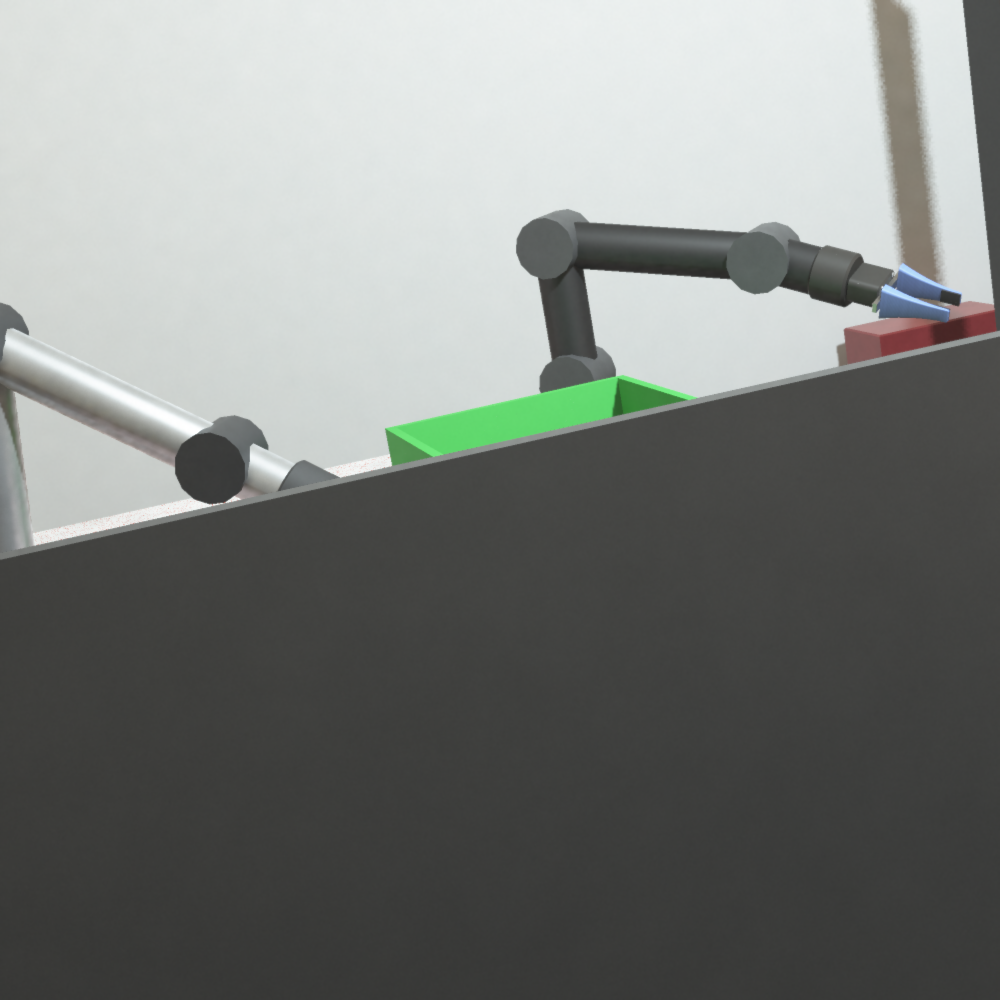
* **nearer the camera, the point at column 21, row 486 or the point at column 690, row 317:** The point at column 21, row 486
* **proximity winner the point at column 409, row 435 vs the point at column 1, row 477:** The point at column 1, row 477
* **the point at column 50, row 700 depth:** 118 centimeters
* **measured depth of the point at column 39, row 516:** 439 centimeters
